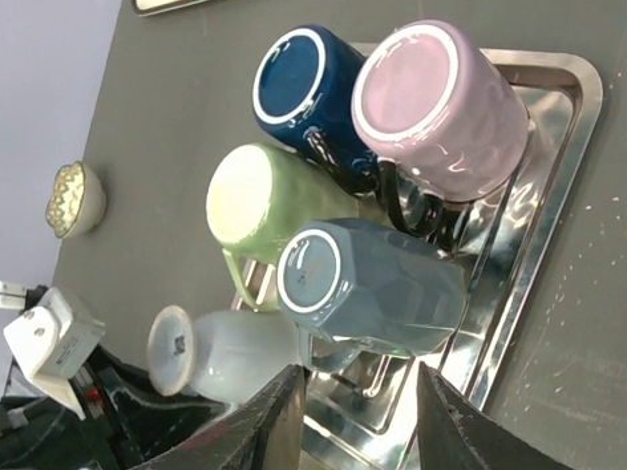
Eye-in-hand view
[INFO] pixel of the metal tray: (573, 128)
